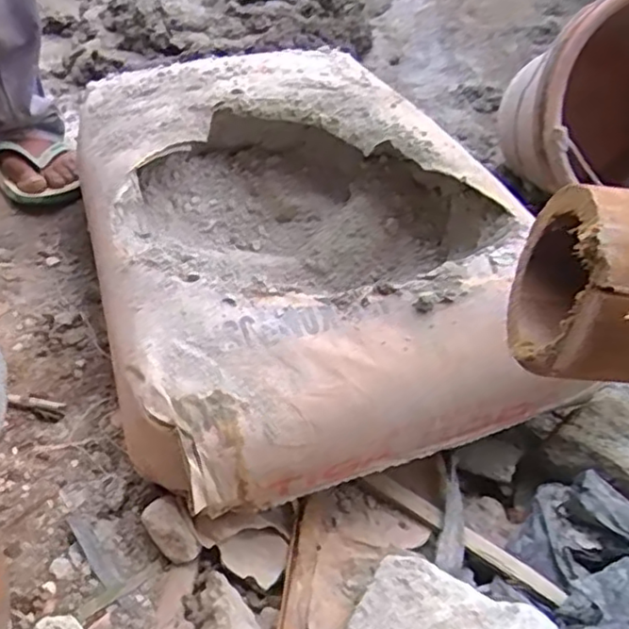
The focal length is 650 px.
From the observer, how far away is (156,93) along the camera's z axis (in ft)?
2.550

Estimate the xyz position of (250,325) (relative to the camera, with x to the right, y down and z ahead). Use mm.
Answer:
(-48, 8, 475)

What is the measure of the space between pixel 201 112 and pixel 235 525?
45.3 centimetres

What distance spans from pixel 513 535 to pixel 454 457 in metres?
0.080

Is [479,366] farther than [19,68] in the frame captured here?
No

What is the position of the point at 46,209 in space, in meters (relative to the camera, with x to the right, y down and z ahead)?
(-0.347, -0.136, 0.820)

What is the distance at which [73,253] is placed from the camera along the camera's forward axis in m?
0.767

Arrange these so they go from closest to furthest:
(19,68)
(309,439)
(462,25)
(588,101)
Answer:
(309,439)
(19,68)
(588,101)
(462,25)

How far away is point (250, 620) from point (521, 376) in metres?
0.266

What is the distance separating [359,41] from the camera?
4.177ft

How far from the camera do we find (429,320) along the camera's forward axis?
1.585ft

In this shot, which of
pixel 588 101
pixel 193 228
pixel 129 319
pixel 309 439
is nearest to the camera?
pixel 309 439

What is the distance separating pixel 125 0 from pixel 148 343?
3.372 ft

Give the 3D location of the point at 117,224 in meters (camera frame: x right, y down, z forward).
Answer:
(-0.184, -0.083, 0.595)

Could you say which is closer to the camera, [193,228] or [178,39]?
[193,228]

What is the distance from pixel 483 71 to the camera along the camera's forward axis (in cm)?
123.0

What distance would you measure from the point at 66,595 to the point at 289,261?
15.66 inches

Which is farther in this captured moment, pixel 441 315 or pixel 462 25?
pixel 462 25

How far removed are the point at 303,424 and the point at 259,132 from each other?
0.427m

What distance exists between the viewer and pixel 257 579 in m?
0.467

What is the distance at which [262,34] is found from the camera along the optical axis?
1.201 meters

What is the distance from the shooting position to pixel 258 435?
17.19 inches

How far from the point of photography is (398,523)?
523 mm
